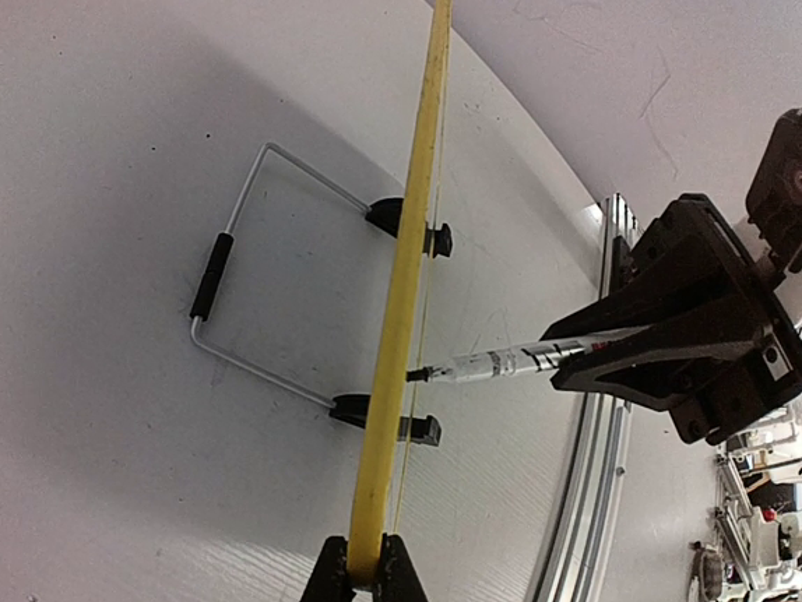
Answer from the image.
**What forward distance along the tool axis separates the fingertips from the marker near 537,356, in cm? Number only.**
6.7

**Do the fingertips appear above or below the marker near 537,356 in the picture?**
below

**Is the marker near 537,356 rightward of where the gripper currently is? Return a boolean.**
true

